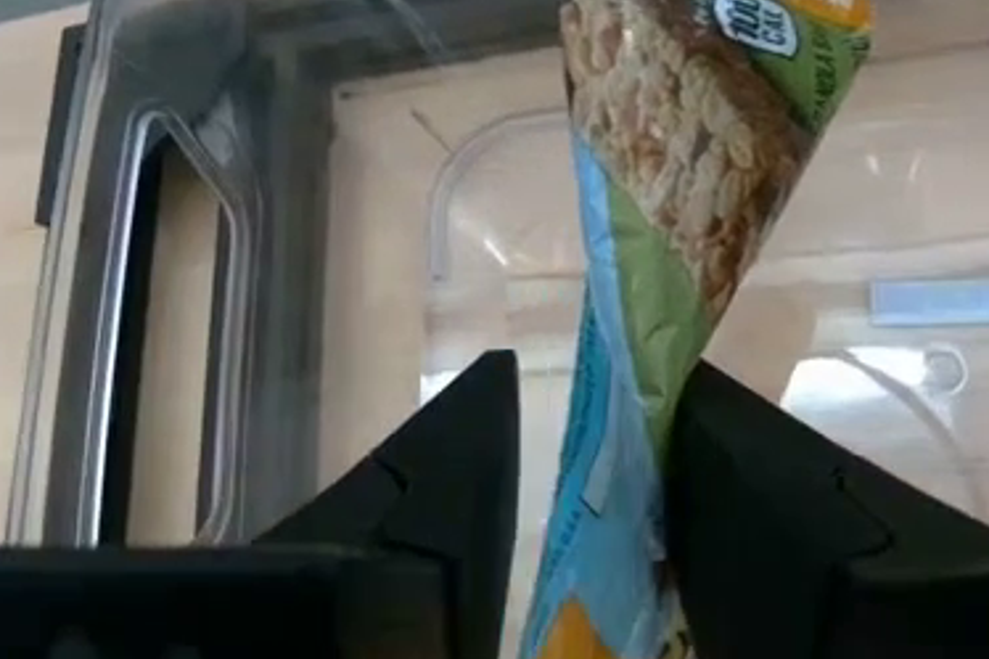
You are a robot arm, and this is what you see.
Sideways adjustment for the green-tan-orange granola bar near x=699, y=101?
Right 0.8 centimetres
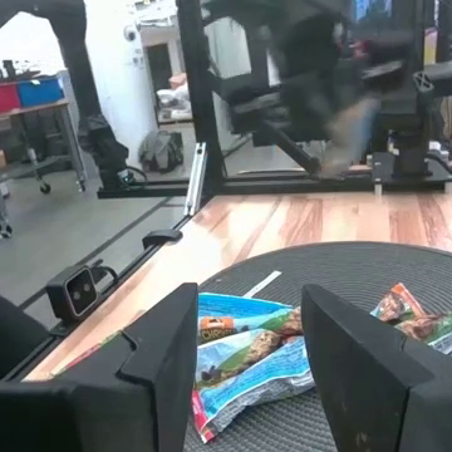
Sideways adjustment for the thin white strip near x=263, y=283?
Right 4.7 centimetres
